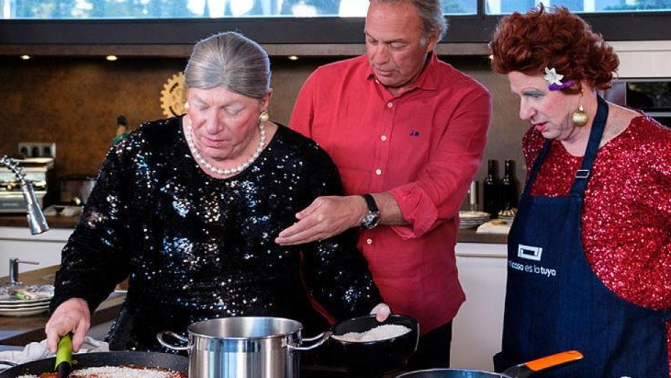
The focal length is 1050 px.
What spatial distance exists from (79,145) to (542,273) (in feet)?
11.8

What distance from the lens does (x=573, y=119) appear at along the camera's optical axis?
2.16 metres

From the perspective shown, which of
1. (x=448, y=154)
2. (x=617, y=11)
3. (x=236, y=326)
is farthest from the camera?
(x=617, y=11)

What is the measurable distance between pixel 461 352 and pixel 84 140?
226 cm

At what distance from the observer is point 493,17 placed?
436 cm

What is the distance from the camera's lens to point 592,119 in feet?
7.17

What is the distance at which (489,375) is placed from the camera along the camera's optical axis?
159 cm

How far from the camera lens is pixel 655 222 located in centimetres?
212

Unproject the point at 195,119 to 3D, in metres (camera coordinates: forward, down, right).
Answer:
(2.01, -0.13, -0.27)

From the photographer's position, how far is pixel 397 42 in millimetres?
2347

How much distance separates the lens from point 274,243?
2.08m

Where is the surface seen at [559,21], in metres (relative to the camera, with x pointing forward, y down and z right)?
(2.16, -0.35, 0.47)

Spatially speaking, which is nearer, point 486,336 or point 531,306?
point 531,306

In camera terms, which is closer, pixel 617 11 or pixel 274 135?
pixel 274 135

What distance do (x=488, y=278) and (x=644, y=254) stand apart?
2131 mm

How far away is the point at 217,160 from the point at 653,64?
2.55 meters

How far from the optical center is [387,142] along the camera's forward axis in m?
2.47

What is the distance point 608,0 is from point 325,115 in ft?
7.04

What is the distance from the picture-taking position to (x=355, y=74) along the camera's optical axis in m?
2.54

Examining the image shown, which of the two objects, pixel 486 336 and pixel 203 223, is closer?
pixel 203 223

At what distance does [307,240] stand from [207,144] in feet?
0.88

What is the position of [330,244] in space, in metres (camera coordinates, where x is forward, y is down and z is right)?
(2.15, 0.11, -0.01)

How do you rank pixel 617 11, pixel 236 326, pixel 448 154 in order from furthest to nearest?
pixel 617 11, pixel 448 154, pixel 236 326
